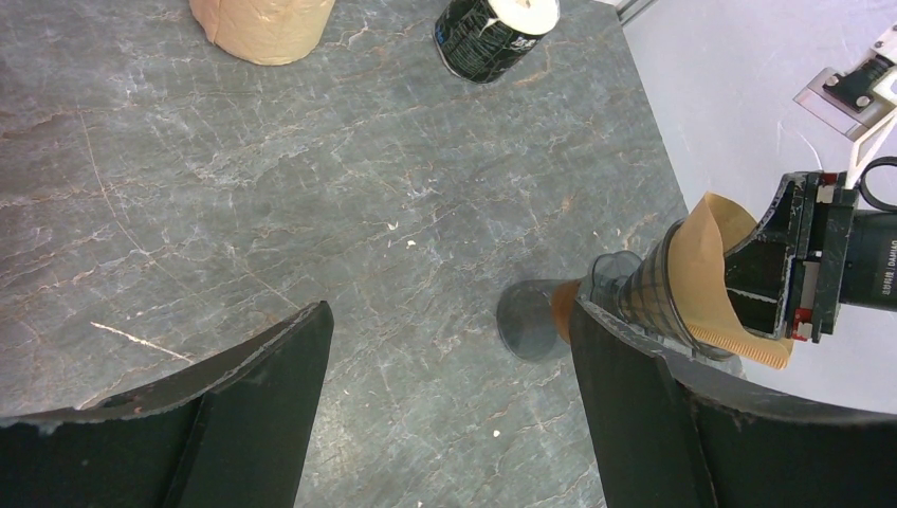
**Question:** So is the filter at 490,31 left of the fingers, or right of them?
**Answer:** right

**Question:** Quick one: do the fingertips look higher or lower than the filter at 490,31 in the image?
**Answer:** lower

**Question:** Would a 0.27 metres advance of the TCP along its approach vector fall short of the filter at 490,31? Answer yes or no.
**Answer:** yes

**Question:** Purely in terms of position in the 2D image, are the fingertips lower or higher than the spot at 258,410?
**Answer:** higher

